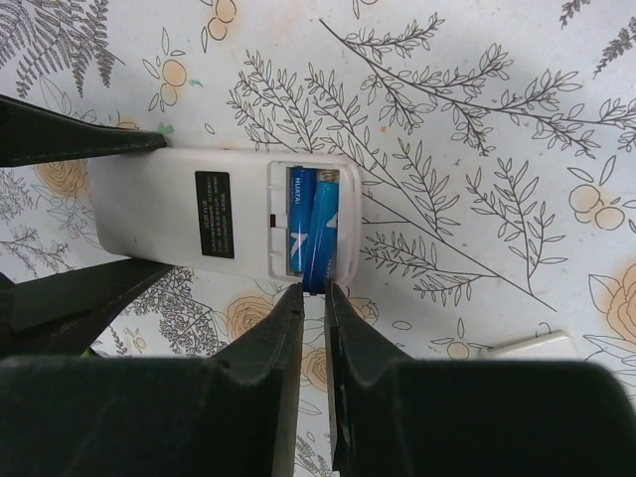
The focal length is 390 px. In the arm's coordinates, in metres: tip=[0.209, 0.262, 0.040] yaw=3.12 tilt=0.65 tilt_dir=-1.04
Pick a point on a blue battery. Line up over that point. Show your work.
Blue battery: pixel (301, 178)
Spot straight below the gripper: (319, 287)
Gap right in the picture ≈ -0.011 m
Gap up in the picture ≈ 0.041 m
Picture right, in the arm's axes = (cos(yaw), sin(yaw)) = (cos(3.12), sin(3.12)) = (-1.000, 0.022)
Picture up, in the arm's axes = (-sin(yaw), cos(yaw)) = (-0.022, -1.000)
Move = gap right · picture right + gap up · picture up = -0.011 · (-1.000, 0.022) + 0.041 · (-0.022, -1.000) = (0.010, -0.041) m
New position = tip + move = (0.209, 0.262) + (0.010, -0.041) = (0.219, 0.221) m
Distance to move = √(0.010² + (-0.041)²) = 0.042 m
Lined up before moving (within 0.02 m)? 0.042 ≥ 0.02, so no
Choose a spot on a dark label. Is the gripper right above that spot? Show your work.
Dark label: pixel (213, 184)
Spot straight below the gripper: (319, 287)
Gap right in the picture ≈ -0.049 m
Gap up in the picture ≈ 0.037 m
Picture right, in the arm's axes = (cos(yaw), sin(yaw)) = (cos(3.12), sin(3.12)) = (-1.000, 0.022)
Picture up, in the arm's axes = (-sin(yaw), cos(yaw)) = (-0.022, -1.000)
Move = gap right · picture right + gap up · picture up = -0.049 · (-1.000, 0.022) + 0.037 · (-0.022, -1.000) = (0.048, -0.038) m
New position = tip + move = (0.209, 0.262) + (0.048, -0.038) = (0.257, 0.224) m
Distance to move = √(0.048² + (-0.038)²) = 0.061 m
Lined up (within 0.02 m)? 0.061 ≥ 0.02, so no
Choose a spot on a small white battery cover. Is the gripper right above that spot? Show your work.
Small white battery cover: pixel (551, 347)
Spot straight below the gripper: (319, 287)
Gap right in the picture ≈ 0.086 m
Gap up in the picture ≈ -0.020 m
Picture right, in the arm's axes = (cos(yaw), sin(yaw)) = (cos(3.12), sin(3.12)) = (-1.000, 0.022)
Picture up, in the arm's axes = (-sin(yaw), cos(yaw)) = (-0.022, -1.000)
Move = gap right · picture right + gap up · picture up = 0.086 · (-1.000, 0.022) + (-0.020) · (-0.022, -1.000) = (-0.086, 0.022) m
New position = tip + move = (0.209, 0.262) + (-0.086, 0.022) = (0.123, 0.284) m
Distance to move = √((-0.086)² + 0.022²) = 0.089 m
Lined up (within 0.02 m)? 0.089 ≥ 0.02, so no
